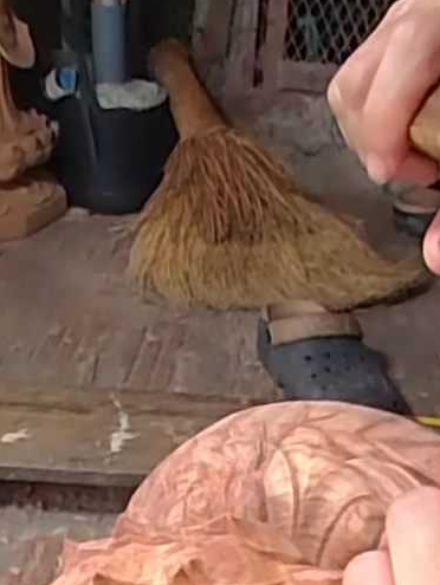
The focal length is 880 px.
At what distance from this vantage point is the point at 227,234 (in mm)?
1039

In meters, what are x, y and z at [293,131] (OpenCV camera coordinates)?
(0.109, -0.239, 1.314)

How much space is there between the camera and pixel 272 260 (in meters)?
1.024

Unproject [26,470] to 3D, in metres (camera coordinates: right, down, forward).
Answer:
(-0.144, 0.132, 0.653)

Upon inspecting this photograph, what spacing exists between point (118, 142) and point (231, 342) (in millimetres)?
338

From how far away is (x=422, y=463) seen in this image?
1.168 ft

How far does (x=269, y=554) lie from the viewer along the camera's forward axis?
32.0 cm

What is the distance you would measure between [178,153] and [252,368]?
34.1 cm

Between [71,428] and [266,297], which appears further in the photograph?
[266,297]

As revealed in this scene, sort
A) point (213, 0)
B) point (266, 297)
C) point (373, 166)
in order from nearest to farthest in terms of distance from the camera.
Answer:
point (373, 166) → point (266, 297) → point (213, 0)

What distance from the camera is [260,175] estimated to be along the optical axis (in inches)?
43.63

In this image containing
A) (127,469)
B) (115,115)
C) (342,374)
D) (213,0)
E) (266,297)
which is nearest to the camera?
(127,469)

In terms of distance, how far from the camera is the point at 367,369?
794 mm

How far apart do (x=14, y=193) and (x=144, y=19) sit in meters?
0.809

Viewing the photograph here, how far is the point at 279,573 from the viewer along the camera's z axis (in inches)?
12.33

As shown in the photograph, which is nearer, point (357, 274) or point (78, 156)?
point (357, 274)

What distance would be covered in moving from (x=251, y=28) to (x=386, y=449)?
97.8cm

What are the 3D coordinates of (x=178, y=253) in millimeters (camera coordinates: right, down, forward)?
(-49, -45, 1015)

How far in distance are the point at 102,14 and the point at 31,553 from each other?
0.712m

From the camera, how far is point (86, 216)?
1.193m

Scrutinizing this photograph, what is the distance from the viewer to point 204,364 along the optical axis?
89.6cm

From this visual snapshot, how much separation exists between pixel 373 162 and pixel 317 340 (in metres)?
0.547
